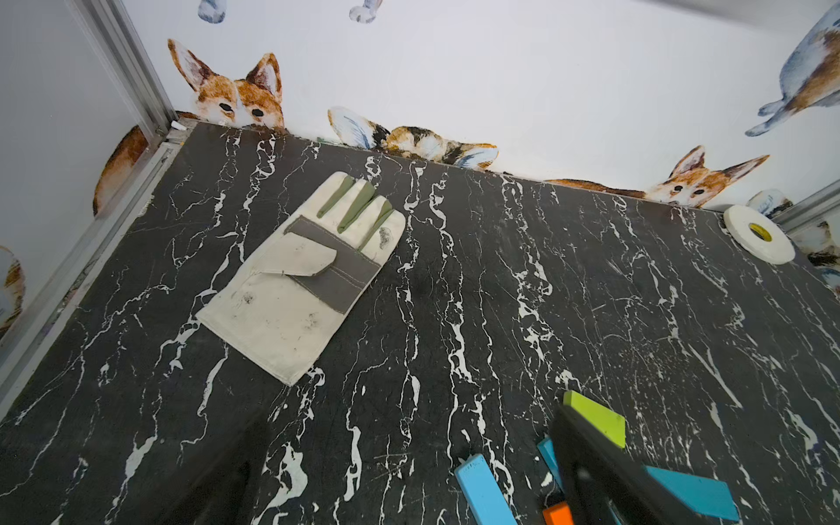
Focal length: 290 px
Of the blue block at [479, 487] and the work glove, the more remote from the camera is the work glove.
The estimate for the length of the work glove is 24.1 centimetres.
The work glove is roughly 13.1 centimetres across.
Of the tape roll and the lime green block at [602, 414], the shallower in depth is the lime green block.
